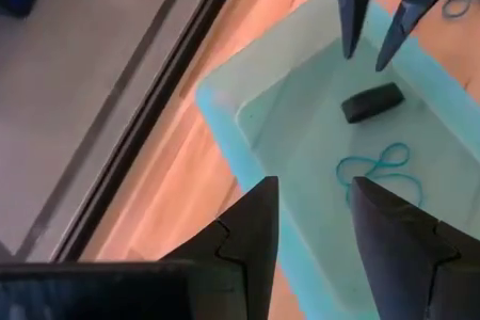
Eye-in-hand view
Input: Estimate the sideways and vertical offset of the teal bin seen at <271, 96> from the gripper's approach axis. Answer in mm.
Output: left: 26 millimetres, down: 39 millimetres
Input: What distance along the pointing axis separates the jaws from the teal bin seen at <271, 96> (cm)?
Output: about 27.3 centimetres
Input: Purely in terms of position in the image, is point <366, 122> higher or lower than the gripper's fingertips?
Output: higher
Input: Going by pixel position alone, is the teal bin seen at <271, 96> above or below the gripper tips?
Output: above
